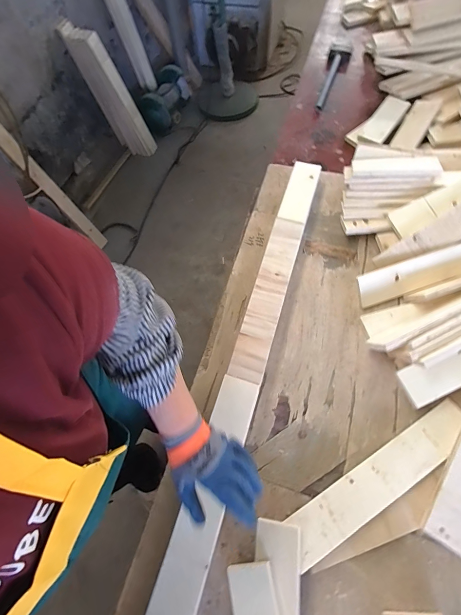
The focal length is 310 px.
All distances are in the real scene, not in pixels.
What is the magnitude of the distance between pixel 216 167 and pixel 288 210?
4.181 feet

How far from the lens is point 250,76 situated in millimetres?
2137

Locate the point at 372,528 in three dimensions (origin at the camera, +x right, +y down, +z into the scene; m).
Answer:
(0.238, 0.371, 0.517)

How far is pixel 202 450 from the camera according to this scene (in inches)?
17.21

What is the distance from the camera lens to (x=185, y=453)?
429 mm

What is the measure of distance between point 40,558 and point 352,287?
0.694 m

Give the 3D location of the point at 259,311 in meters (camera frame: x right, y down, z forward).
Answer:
(0.064, 0.008, 0.664)

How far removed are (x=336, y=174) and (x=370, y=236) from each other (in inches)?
9.14

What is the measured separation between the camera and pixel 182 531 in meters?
0.504

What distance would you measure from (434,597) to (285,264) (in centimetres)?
63.2

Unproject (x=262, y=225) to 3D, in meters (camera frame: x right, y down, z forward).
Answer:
(0.086, -0.217, 0.818)

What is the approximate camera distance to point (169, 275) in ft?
5.224

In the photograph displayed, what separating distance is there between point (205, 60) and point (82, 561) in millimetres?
3014

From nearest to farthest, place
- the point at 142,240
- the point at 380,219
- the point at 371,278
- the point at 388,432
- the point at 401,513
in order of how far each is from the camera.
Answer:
the point at 401,513
the point at 388,432
the point at 371,278
the point at 380,219
the point at 142,240

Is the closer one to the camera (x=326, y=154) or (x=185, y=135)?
(x=326, y=154)

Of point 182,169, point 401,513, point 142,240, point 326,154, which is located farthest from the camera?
point 182,169

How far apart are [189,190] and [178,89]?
657 mm

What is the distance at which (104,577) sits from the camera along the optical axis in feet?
3.784

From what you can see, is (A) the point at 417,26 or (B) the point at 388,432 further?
(A) the point at 417,26

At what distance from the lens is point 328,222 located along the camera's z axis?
0.802 m

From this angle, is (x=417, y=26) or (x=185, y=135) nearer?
(x=417, y=26)

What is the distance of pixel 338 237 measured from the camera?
2.570 feet

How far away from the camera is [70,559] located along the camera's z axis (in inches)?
10.57
